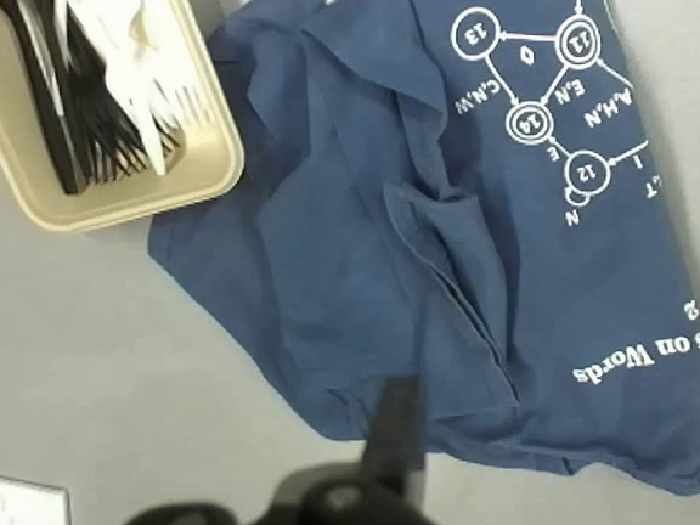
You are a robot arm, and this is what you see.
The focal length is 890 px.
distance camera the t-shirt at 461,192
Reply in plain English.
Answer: The t-shirt at 461,192 appears at a camera distance of 54.2 cm.
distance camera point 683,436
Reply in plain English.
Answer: Point 683,436 appears at a camera distance of 57.3 cm.
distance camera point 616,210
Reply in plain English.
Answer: Point 616,210 appears at a camera distance of 52.4 cm.
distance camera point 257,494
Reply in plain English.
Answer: Point 257,494 appears at a camera distance of 69.9 cm.
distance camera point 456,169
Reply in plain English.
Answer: Point 456,169 appears at a camera distance of 55.2 cm.
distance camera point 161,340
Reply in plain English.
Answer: Point 161,340 appears at a camera distance of 66.8 cm.
